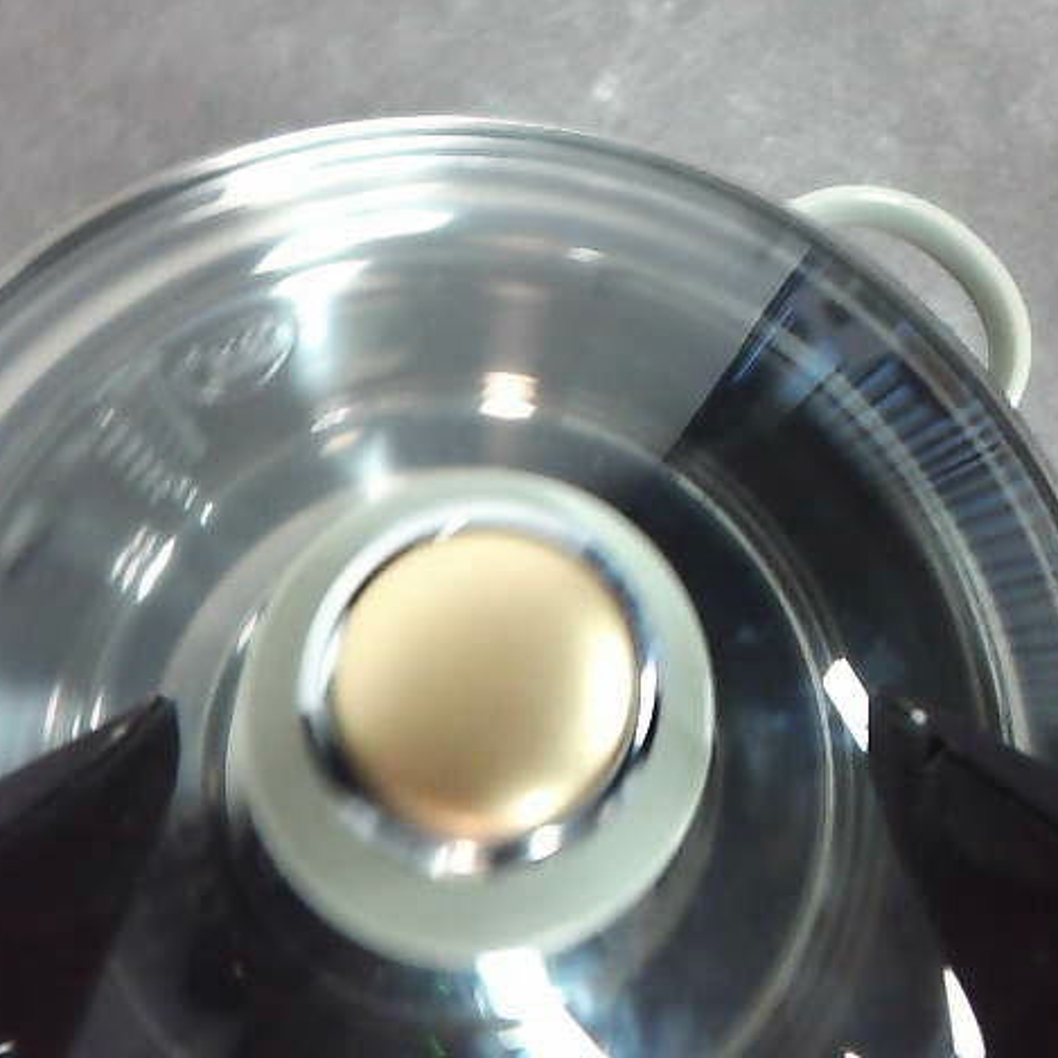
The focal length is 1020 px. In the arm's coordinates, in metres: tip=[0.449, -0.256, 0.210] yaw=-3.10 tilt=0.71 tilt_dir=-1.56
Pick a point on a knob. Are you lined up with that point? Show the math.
Knob: pixel (488, 745)
Going straight down, the gripper lands at: (523, 724)
Error right in the image ≈ -0.005 m
Error up in the image ≈ -0.003 m
Image right, in the arm's axes = (cos(yaw), sin(yaw)) = (cos(-3.10), sin(-3.10)) = (-0.999, -0.042)
Image up, in the arm's axes = (-sin(yaw), cos(yaw)) = (0.042, -0.999)
Move = error right × image right + error up × image up = -0.005 × (-0.999, -0.042) + (-0.003) × (0.042, -0.999) = (0.005, 0.003) m
Goal = tip + move = (0.449, -0.256) + (0.005, 0.003) = (0.454, -0.253) m
Length of the move = √(0.005² + 0.003²) = 0.006 m
Lined up (within 0.02 m)? 0.006 < 0.02, so yes
